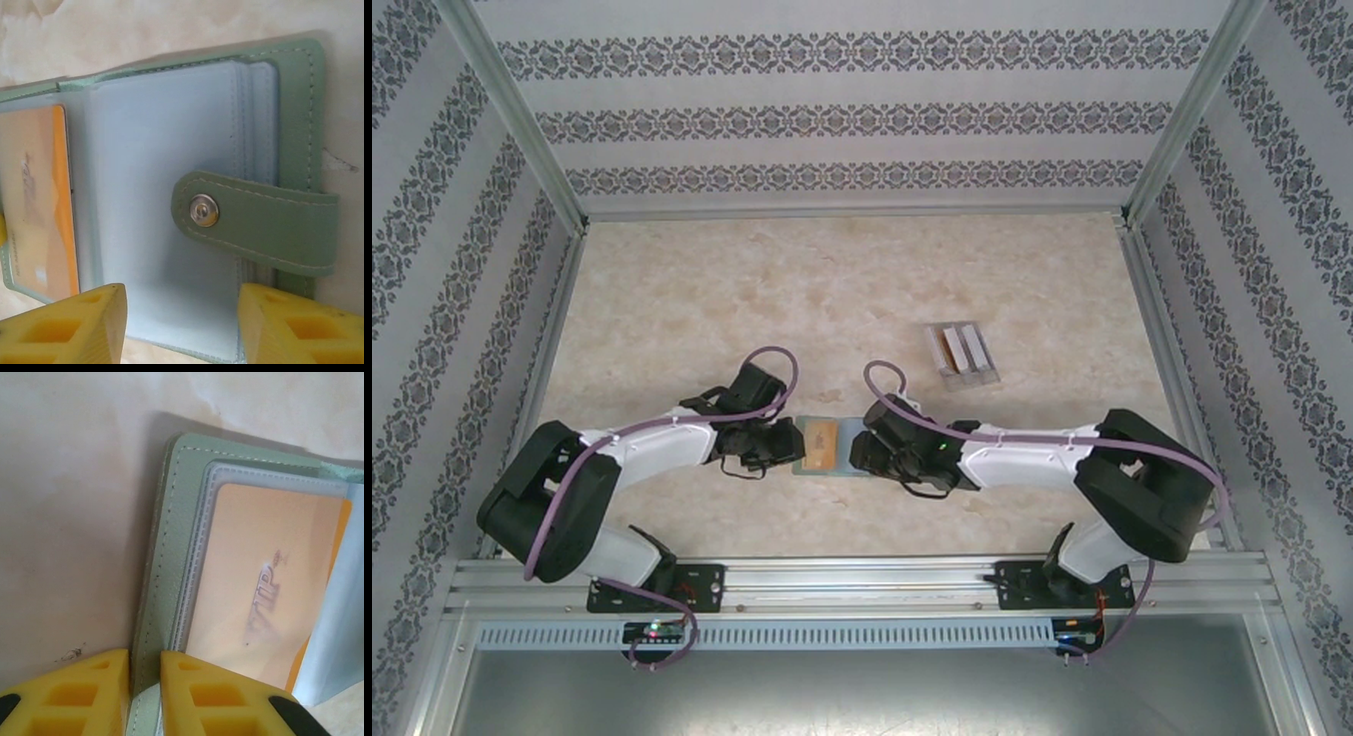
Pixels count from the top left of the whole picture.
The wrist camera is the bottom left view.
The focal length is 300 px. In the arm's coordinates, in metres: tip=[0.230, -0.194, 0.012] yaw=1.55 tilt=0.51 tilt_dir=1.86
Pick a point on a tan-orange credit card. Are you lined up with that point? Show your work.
Tan-orange credit card: pixel (263, 597)
Spot straight below the gripper: (144, 663)
Gap right in the picture: about 0.044 m
Gap up in the picture: about 0.015 m
Picture right, in the arm's axes = (cos(yaw), sin(yaw)) = (cos(1.55), sin(1.55)) = (0.021, 1.000)
Picture up, in the arm's axes = (-sin(yaw), cos(yaw)) = (-1.000, 0.021)
Move = gap right * picture right + gap up * picture up = 0.044 * (0.021, 1.000) + 0.015 * (-1.000, 0.021) = (-0.014, 0.044) m
Goal = tip + move = (0.230, -0.194) + (-0.014, 0.044) = (0.216, -0.150) m
Length of the move = sqrt((-0.014)^2 + 0.044^2) = 0.046 m
Lined up (within 0.02 m)? 0.046 >= 0.02, so no
